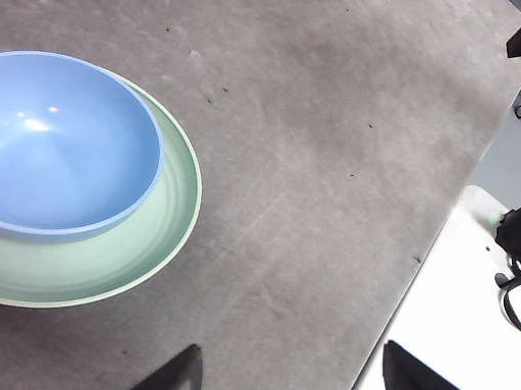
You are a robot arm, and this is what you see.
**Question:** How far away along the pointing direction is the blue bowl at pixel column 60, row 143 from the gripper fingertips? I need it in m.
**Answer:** 0.206

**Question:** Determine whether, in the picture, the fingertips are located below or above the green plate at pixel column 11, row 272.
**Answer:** Below.

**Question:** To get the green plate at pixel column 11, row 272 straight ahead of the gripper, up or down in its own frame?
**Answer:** down

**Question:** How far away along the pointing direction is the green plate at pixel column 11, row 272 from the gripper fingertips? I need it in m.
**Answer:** 0.133

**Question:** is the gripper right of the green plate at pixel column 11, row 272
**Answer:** Yes.

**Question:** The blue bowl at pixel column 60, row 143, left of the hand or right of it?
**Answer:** left

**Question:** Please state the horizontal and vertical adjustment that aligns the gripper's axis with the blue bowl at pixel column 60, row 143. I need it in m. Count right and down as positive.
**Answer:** -0.155, -0.027

